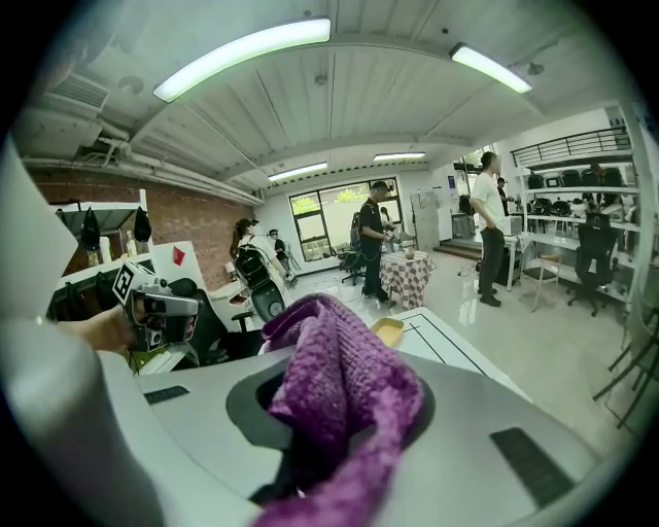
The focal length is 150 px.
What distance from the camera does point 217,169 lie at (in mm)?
2471

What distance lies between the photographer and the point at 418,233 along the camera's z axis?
14.812 ft

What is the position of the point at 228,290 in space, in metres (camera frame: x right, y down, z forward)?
(-1.688, 0.402, 2.294)

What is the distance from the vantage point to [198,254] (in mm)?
2196

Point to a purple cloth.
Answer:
(345,360)

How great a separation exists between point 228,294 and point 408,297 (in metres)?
2.508

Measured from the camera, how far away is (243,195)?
3.377 metres

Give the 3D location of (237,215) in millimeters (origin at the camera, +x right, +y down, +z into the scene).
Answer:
(-2475, -1355, 3688)

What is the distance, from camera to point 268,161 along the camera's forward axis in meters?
2.634

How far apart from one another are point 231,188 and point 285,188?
206.7 cm

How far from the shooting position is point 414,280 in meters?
1.737

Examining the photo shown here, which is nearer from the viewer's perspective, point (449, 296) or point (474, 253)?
point (449, 296)

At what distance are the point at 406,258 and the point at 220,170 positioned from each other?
3823mm

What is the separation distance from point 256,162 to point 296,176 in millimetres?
1754

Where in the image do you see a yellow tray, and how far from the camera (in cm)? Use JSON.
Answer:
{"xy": [387, 330], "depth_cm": 61.9}

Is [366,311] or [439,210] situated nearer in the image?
[366,311]

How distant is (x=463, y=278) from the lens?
2.407 meters

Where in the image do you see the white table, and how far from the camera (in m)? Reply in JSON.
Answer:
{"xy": [453, 348], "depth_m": 0.423}

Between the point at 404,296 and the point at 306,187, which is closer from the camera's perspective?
the point at 404,296

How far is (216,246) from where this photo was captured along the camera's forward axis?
2721mm
